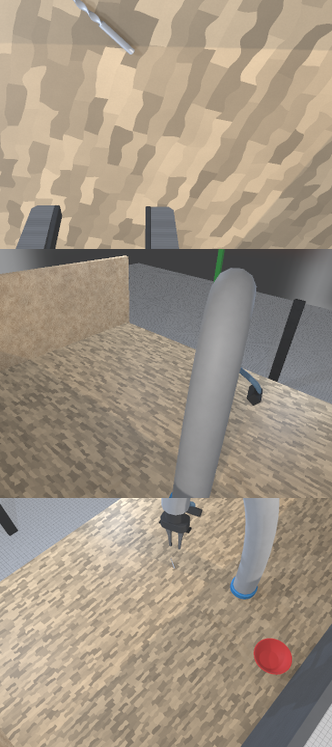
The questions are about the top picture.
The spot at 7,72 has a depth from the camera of 0.191 m.
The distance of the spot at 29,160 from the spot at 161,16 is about 0.127 m.
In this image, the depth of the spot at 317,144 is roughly 0.241 m.
